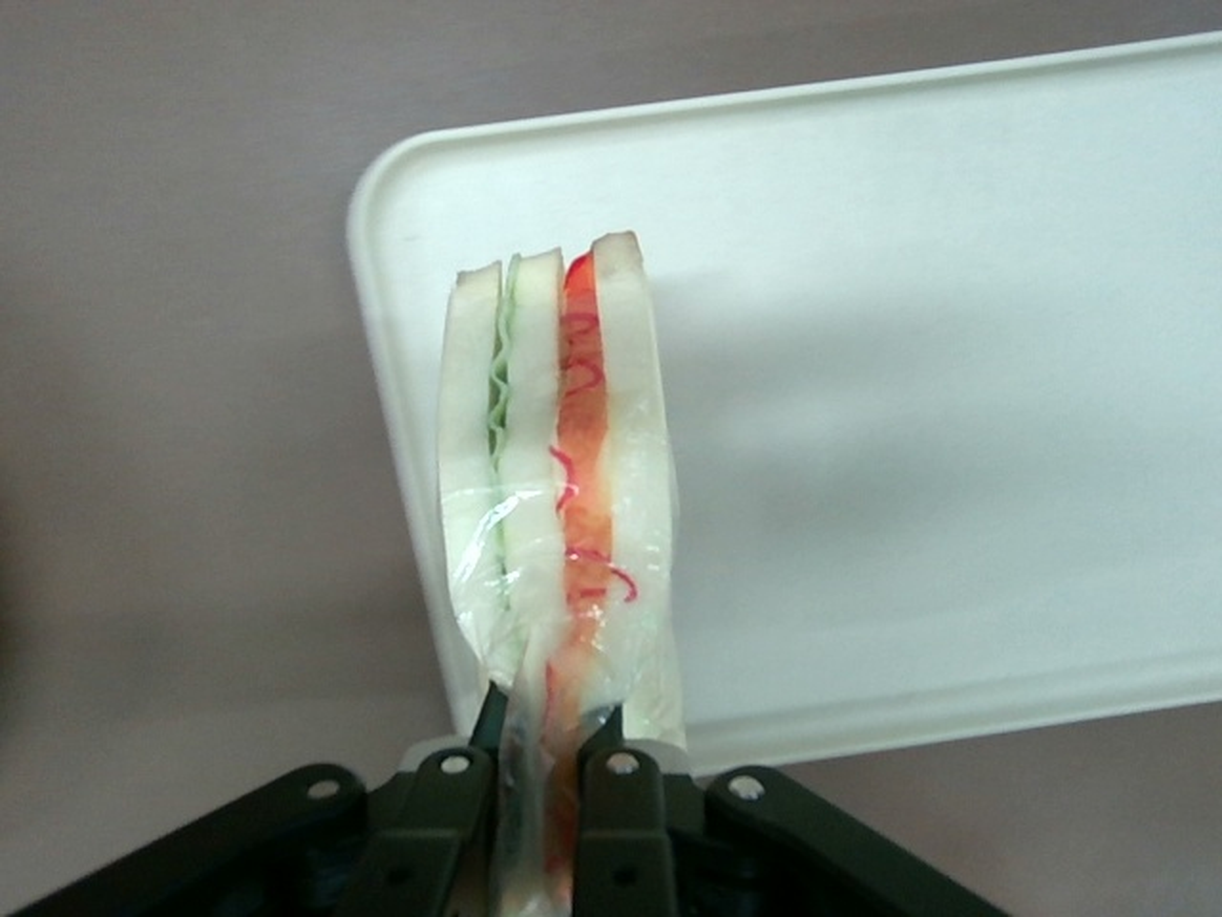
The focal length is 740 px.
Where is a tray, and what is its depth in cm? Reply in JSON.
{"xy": [940, 281], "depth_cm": 26.9}
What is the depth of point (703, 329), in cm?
27.0
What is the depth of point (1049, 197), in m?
0.26
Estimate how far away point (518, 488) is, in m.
0.14
